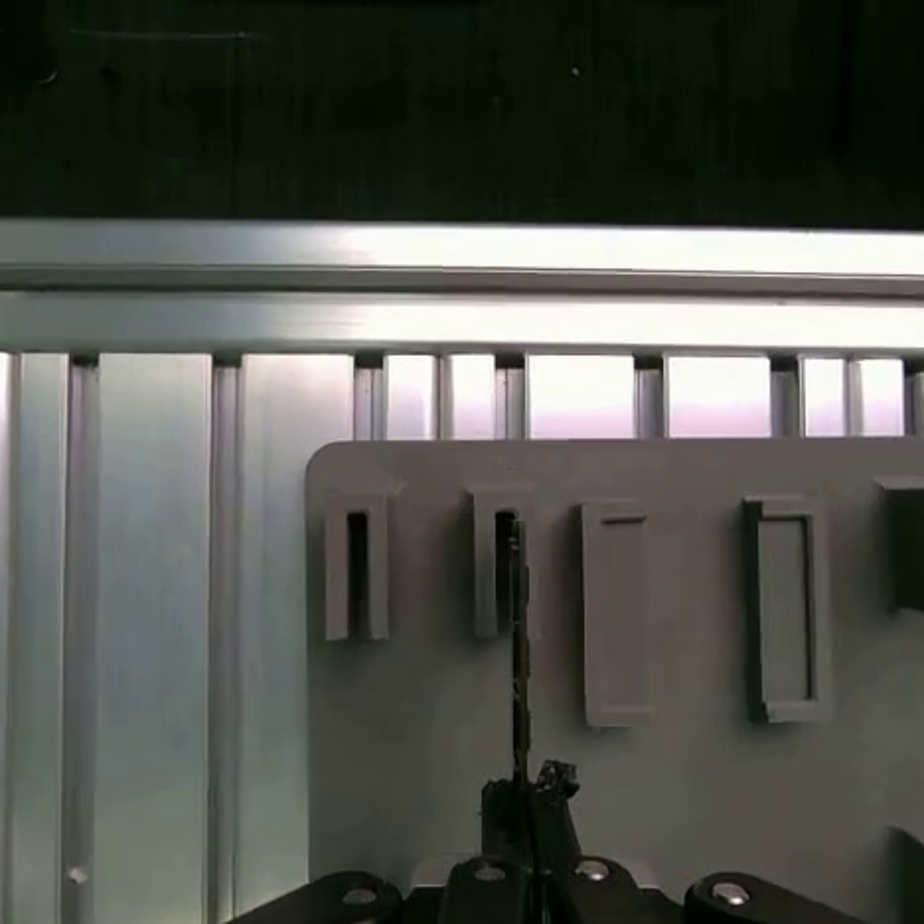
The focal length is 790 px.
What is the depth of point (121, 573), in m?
0.213
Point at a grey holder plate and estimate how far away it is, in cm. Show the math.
Pixel: (757, 719)
Edges: (680, 440), (684, 887)
Apparent size = sqrt((684 - 680)^2 + (887 - 440)^2) = 447 px
Physical size ≈ 12.2 cm
Depth = focal length * physical size / apparent size = 790 * 12.2 / 447 = 21.6 cm
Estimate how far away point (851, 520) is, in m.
0.216
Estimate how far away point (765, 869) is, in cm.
21.2
